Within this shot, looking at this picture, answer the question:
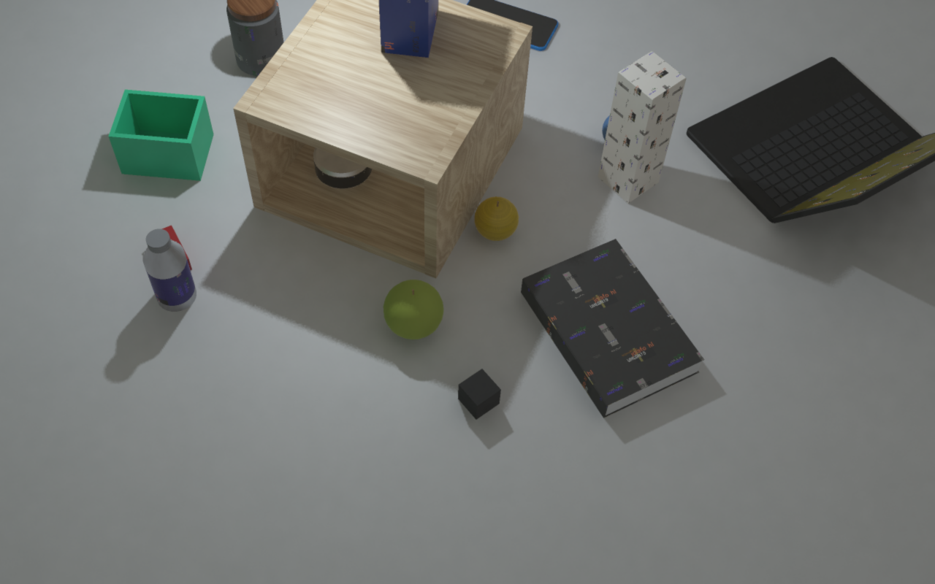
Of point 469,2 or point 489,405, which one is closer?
point 489,405

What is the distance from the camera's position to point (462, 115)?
1490mm

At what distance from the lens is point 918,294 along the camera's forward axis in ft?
5.28

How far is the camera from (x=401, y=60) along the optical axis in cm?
154.2

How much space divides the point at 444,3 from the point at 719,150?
1.563 feet

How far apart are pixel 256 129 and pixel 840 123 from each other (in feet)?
2.95

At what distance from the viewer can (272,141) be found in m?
1.59

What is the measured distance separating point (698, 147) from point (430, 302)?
0.53 meters

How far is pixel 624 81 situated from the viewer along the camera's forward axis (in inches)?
60.07

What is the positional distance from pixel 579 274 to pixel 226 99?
2.080 feet

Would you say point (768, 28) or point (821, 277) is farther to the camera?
point (768, 28)

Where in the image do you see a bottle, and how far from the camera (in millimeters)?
[169, 271], 1481 millimeters

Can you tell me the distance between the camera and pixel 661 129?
1582mm

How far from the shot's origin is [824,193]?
1.66 metres

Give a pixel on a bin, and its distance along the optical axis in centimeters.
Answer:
(161, 123), 171.3 centimeters

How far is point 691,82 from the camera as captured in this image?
1824mm

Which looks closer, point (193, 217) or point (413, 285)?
point (413, 285)

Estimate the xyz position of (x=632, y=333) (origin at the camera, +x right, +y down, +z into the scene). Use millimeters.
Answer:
(220, 55, 1518)

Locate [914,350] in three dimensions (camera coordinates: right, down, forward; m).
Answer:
(0.614, 0.080, 1.557)
